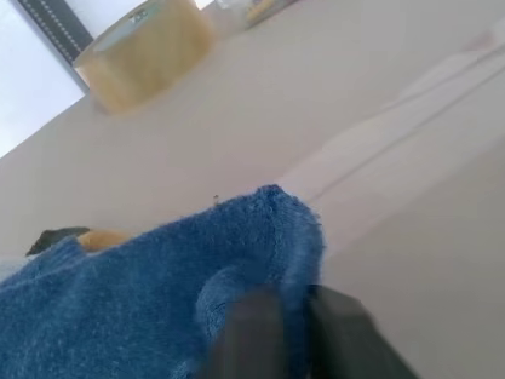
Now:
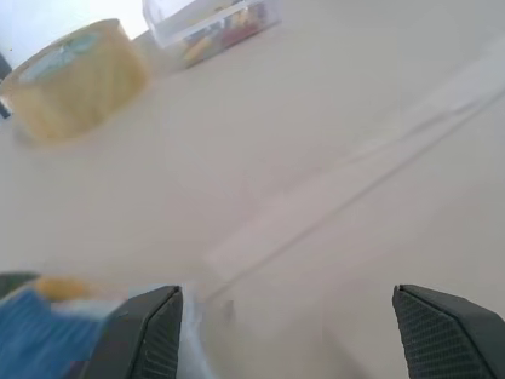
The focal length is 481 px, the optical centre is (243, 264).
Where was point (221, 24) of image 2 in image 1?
out of view
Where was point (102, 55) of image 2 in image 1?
[167, 20]
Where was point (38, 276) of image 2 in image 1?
[87, 230]
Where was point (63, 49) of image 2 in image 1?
[134, 19]
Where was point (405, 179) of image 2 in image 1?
[451, 117]
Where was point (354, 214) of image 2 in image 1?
[392, 157]
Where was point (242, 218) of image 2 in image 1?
[281, 168]
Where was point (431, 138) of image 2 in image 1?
[488, 71]
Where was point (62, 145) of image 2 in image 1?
[132, 113]
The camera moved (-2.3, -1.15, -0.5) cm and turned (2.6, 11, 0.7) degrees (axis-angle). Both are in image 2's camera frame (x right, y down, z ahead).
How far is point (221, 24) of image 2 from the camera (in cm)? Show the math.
Same point in image 1: out of view, so can't triangulate
Depth ≈ 35.9 cm
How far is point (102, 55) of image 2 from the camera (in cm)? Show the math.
Same point in image 1: (167, 20)
Lens distortion: small
Corrected for the turn = (167, 20) rotated by (-2.6, -11, -0.7) degrees = (68, 37)
Parallax in x = 68 - 102 = -34 px
Pixels from centre = 68 - 243 = -175 px
Depth = (focal length * move right - pixels from centre * move ahead) / parallax = (481 * (-2.3) - (-175) * (-0.5)) / (-34) = (-1106.3 - 87.5) / (-34) = -1193.8 / (-34) = 35.1 cm
